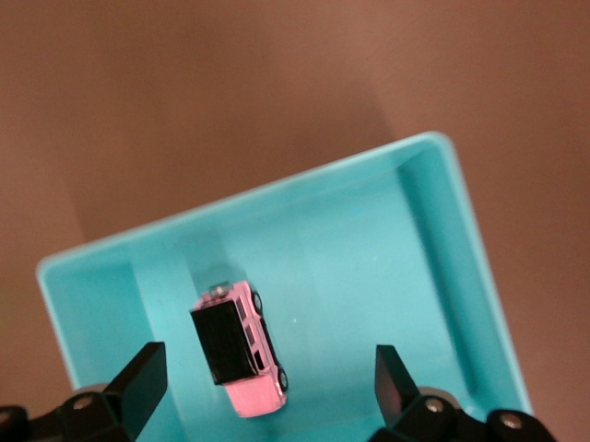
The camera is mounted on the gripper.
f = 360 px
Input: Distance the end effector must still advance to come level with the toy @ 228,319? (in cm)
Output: 12.7 cm.
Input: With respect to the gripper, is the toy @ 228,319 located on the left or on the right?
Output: Left.
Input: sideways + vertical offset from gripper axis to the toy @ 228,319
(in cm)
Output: 4.5 cm left, then 3.6 cm down.
